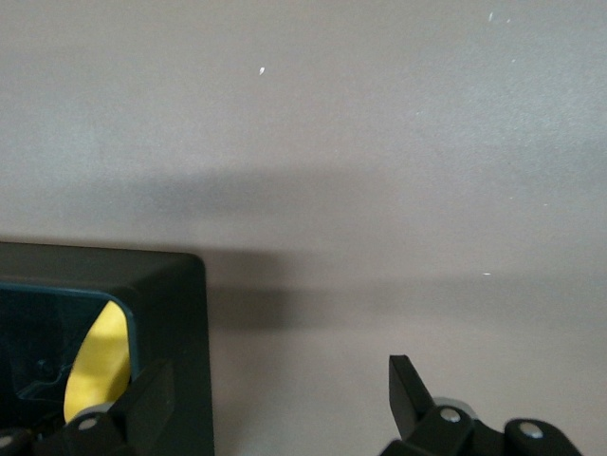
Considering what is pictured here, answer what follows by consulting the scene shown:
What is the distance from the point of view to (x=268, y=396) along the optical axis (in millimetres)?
286

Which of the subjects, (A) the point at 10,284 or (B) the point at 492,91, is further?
(B) the point at 492,91

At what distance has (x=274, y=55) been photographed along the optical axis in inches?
9.29

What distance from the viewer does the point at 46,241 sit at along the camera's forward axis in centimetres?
29.0

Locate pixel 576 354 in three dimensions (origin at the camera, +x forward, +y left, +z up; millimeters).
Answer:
(240, -178, -83)

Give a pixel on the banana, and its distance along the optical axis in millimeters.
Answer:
(100, 366), 217 millimeters

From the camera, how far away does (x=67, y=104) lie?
0.27 meters

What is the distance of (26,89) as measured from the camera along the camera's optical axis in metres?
0.27

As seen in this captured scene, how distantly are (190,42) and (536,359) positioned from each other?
315 millimetres

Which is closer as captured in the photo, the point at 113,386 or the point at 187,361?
the point at 113,386

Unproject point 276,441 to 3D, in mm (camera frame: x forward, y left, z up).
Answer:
(294, 24, -170)

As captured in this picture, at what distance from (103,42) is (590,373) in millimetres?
398

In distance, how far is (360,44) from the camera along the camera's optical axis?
0.741 feet

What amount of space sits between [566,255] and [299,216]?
17.2 cm

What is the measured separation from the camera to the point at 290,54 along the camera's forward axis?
23.4 cm

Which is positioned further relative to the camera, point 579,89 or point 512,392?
point 512,392

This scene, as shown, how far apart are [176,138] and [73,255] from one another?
0.11 metres

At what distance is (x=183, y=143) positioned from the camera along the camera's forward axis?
25.8 centimetres
